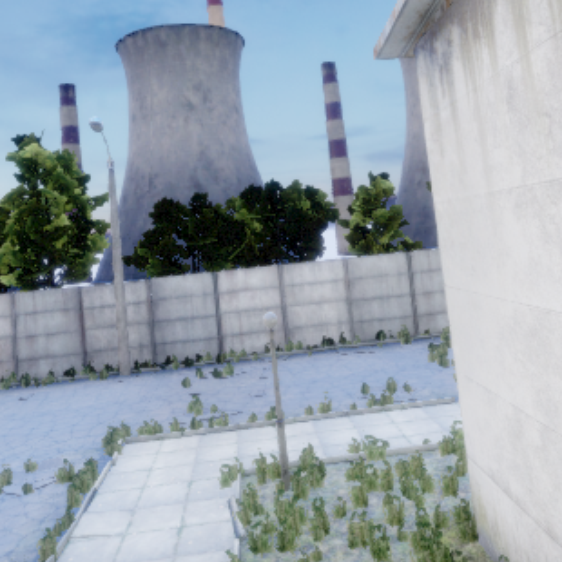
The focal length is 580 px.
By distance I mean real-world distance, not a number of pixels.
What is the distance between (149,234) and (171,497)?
17.3 m

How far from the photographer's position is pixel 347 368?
22.1 metres

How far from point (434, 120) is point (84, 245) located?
22.2 meters

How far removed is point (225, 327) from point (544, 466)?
19796 mm

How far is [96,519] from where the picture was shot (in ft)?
39.6

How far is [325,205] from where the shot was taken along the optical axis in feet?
108

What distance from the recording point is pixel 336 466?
13.5 m

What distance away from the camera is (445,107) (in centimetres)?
840

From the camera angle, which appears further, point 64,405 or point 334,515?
point 64,405

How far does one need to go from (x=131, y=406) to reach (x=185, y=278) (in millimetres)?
7289

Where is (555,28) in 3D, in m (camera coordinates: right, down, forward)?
(2.67, -2.46, 5.27)

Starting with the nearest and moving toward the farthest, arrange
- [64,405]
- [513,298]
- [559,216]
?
1. [559,216]
2. [513,298]
3. [64,405]

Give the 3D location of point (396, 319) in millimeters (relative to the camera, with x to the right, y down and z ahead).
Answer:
(5127, 1480, 26678)

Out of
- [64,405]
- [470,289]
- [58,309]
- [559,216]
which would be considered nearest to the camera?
[559,216]

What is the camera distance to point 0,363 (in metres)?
25.7

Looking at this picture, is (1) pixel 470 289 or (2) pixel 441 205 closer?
(1) pixel 470 289

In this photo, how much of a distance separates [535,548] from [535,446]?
4.55ft

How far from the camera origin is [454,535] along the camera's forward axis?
10.2 m

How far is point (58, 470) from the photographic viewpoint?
558 inches

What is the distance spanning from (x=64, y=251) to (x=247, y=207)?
31.7 ft

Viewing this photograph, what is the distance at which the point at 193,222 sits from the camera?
2825cm

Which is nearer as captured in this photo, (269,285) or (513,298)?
(513,298)

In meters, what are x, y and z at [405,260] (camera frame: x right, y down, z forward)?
(5.58, -1.15, 26.38)
